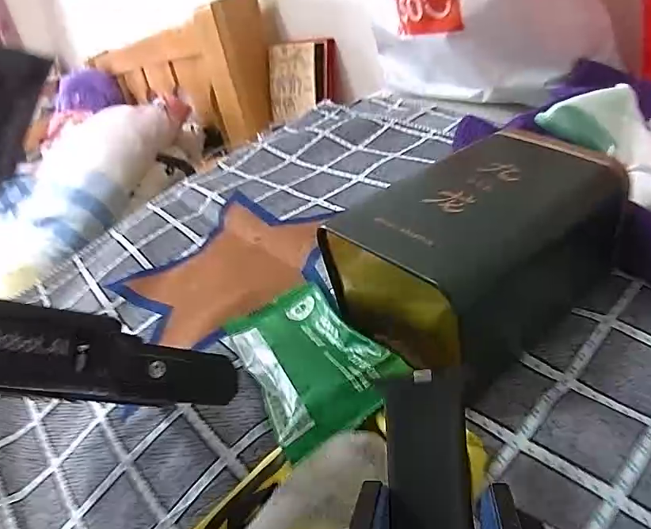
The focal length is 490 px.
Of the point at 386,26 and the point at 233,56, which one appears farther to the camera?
the point at 233,56

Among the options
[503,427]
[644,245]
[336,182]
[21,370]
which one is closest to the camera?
[21,370]

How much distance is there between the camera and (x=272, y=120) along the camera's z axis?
951 millimetres

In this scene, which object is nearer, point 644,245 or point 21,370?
point 21,370

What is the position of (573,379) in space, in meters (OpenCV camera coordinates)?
(0.099, 0.044, 0.173)

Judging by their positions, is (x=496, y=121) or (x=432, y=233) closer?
(x=432, y=233)

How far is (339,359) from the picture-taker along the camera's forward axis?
0.602ft

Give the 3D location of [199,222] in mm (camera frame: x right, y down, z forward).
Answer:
(-95, -34, 361)

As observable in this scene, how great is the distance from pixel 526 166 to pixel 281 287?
143 millimetres

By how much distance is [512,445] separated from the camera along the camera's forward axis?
15.8 cm

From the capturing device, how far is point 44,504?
19.7 centimetres

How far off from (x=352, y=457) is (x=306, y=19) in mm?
848

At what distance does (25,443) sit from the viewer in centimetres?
23.3

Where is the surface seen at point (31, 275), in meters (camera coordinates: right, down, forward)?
(-0.608, -0.015, 0.874)

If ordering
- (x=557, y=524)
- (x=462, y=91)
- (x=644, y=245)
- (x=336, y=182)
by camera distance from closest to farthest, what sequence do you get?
(x=557, y=524) → (x=644, y=245) → (x=336, y=182) → (x=462, y=91)

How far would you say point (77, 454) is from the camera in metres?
0.22

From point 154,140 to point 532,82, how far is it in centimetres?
85.2

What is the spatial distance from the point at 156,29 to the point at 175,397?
1.46 m

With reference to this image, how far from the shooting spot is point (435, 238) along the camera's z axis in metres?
0.17

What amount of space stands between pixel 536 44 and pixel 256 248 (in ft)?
0.89

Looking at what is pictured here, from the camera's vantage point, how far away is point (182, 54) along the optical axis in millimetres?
1052

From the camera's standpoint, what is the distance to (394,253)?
0.17 meters

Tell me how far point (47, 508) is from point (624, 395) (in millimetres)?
272
